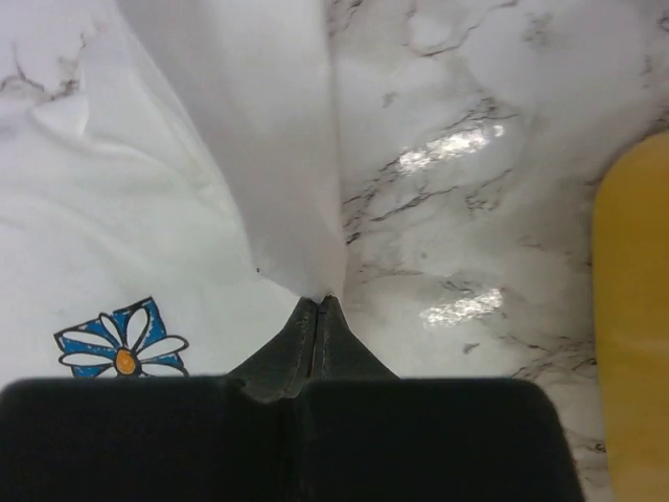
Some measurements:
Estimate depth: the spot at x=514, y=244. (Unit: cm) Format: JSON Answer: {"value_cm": 22.2}
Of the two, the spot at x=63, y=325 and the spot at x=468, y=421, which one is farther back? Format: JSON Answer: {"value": "spot at x=63, y=325"}
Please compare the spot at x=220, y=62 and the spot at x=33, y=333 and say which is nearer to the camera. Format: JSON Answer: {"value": "spot at x=220, y=62"}
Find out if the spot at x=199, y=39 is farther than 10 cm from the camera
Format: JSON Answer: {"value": true}
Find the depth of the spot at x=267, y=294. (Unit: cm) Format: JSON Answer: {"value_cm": 23.3}
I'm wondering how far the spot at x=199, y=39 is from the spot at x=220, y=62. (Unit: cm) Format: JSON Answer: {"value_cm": 1.5}
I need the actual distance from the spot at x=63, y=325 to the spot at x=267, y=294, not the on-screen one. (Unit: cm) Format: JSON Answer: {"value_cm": 13.1}
